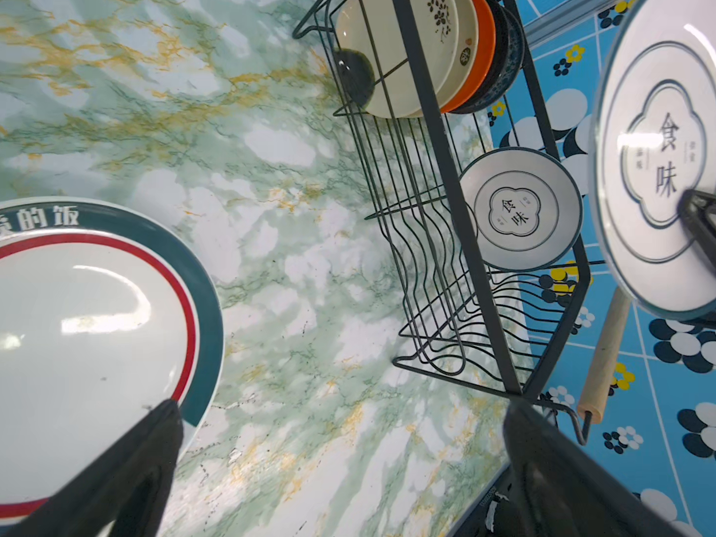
- Hey, the gripper's getting a bit close to the white plate at x=689, y=127 — which way should it scoot sideways to back off?
= left
- To reach the white plate at x=689, y=127, which way would the rack at x=489, y=326 need to slide across the image, right or left?
= right
- what vertical direction in the picture gets the gripper away from the white plate at x=689, y=127, down or up?
= down
- Can you tell me whether moving the gripper 0.2 m forward would bring its fingertips beyond the rack at x=489, y=326?
= yes
- with the white plate at x=689, y=127 as reference, is the rack at x=489, y=326 up or down in the image
= down
- quick depth q: does the rack at x=489, y=326 need to go farther from the cam or closer to the cam to get to the white plate at x=689, y=127?
= closer
